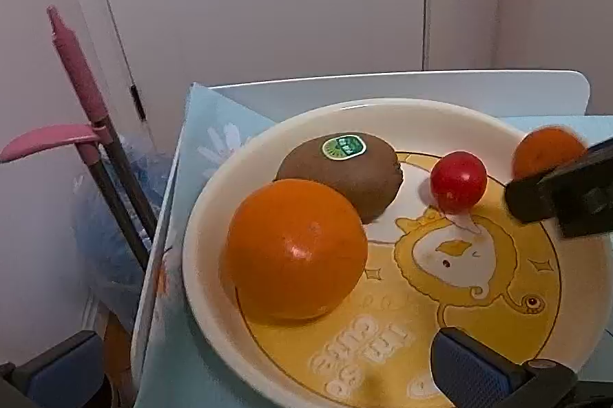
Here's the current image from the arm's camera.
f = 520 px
Let me know whether the large orange @ (295, 245) exceeds 3cm in width.
(A) No (B) Yes
Answer: B
Tell which is farther away: the brown kiwi @ (360, 165) or the large orange @ (295, 245).
(A) the brown kiwi (B) the large orange
Answer: A
What's the range from the camera to the cream plate @ (528, 292)?
(A) 10.8cm (B) 21.9cm
Answer: B
